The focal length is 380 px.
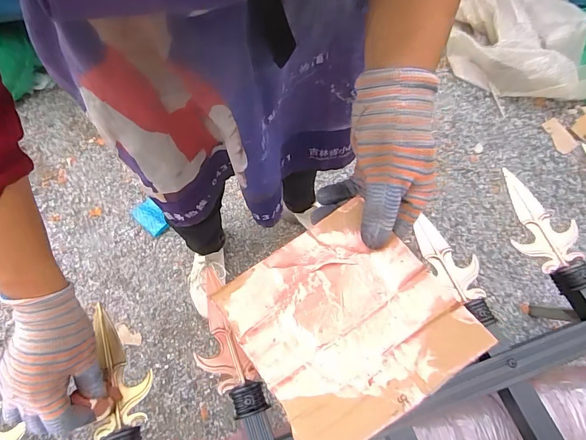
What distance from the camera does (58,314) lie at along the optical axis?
324mm

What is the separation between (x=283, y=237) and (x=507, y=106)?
87.7 centimetres

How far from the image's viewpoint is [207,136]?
1.665 feet

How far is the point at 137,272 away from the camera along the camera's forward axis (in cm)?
105.7

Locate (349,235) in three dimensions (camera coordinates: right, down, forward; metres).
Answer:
(0.045, 0.013, 0.318)

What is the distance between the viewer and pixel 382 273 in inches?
12.18

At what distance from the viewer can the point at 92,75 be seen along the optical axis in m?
0.356

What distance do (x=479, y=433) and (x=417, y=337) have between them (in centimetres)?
24.1

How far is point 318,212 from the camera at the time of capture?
1.103 feet

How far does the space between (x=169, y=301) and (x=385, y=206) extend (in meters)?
0.884

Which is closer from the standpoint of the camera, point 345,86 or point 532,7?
point 345,86

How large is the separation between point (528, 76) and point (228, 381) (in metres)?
1.395

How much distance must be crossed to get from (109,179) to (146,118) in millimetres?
866

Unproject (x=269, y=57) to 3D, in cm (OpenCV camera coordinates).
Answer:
(-2.4, -15.3, 36.5)

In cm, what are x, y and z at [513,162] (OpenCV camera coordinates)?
(71.3, -18.5, 131.3)

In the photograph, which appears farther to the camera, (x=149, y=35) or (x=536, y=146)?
(x=536, y=146)

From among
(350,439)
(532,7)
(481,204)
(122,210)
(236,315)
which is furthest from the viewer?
(532,7)

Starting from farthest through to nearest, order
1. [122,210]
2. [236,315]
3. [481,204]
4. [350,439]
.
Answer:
[481,204] → [122,210] → [236,315] → [350,439]

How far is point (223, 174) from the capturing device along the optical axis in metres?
0.616

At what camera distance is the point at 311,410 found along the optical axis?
0.925 ft

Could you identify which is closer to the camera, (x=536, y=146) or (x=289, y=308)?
(x=289, y=308)

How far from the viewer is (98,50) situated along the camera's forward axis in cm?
33.3

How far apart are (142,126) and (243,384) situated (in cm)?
30.8
